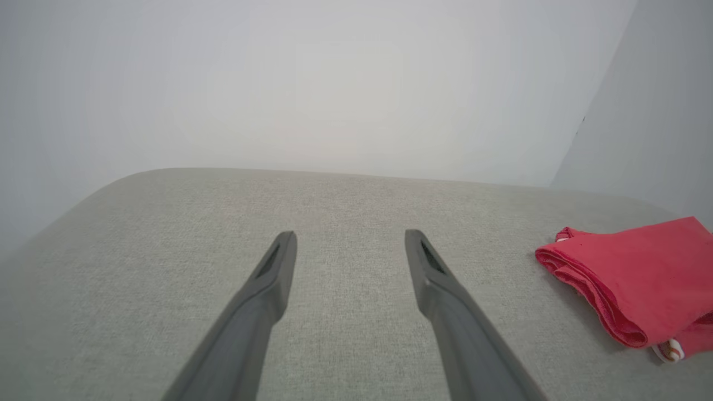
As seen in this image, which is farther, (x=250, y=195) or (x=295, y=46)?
(x=295, y=46)

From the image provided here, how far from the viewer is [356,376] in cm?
19.1

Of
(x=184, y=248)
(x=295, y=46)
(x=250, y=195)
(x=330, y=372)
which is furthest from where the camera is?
(x=295, y=46)

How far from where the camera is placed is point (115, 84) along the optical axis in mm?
548

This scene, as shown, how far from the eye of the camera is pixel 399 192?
43.0cm

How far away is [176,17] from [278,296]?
633mm

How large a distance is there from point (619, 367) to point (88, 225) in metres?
0.56

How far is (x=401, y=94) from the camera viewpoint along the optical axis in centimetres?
62.0

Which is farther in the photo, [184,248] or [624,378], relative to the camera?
[184,248]

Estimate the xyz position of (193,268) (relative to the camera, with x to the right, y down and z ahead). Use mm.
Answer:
(-158, 75, 260)

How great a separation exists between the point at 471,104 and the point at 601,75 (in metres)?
0.34

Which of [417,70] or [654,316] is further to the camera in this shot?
[417,70]

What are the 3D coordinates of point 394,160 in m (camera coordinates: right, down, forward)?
(0.095, -0.078, 0.698)

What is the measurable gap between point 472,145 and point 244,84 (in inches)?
22.08

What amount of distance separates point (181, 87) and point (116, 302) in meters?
0.49

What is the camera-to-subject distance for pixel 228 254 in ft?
0.91

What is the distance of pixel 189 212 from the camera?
34.5 centimetres

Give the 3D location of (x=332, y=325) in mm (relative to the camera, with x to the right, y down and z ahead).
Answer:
(-20, 109, 220)

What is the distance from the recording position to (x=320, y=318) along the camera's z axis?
22.4 cm

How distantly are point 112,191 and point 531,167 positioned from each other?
92.5 centimetres

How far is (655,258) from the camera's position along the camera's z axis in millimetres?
272

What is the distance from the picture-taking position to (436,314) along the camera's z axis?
7.4cm

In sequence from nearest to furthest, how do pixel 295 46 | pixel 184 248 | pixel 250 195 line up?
pixel 184 248 → pixel 250 195 → pixel 295 46
